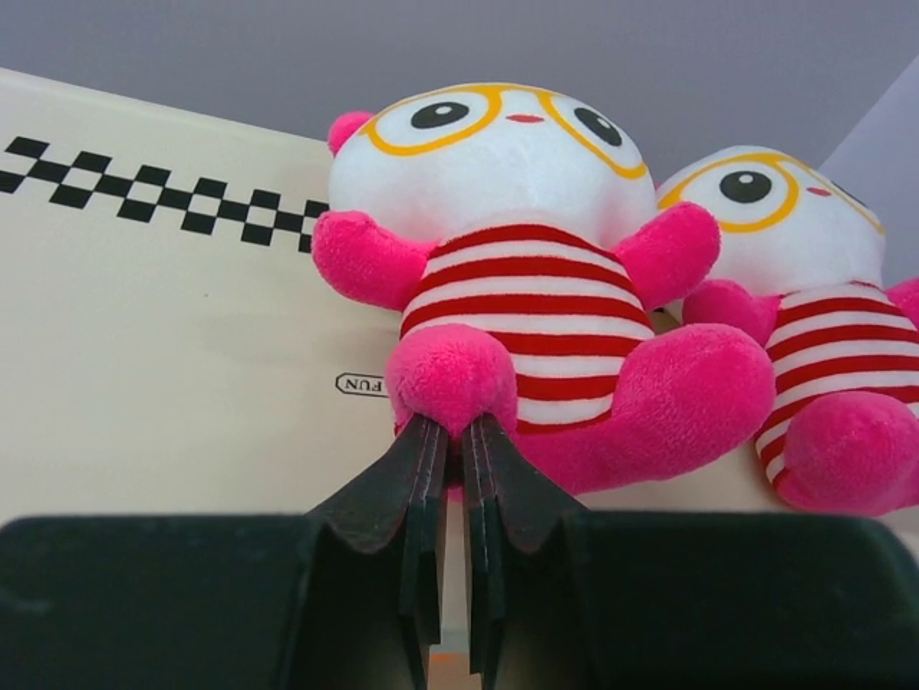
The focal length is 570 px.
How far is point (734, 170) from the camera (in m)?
0.257
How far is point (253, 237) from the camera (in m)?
0.247
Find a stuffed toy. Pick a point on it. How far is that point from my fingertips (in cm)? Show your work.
Where the fingertips would meet: pixel (445, 414), depth ≈ 14.9 cm
Stuffed toy: pixel (796, 273), depth ≈ 23.1 cm
Ahead = object depth − fingertip depth = 23.1 − 14.9 = 8.2 cm
Right of the fingertips ≈ 14.3 cm
Down from the fingertips ≈ -4.7 cm
Straight-line distance = √(ahead² + right² + down²) = √(8.2² + 14.3² + (-4.7)²) = 17.1 cm
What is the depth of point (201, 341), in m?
0.204
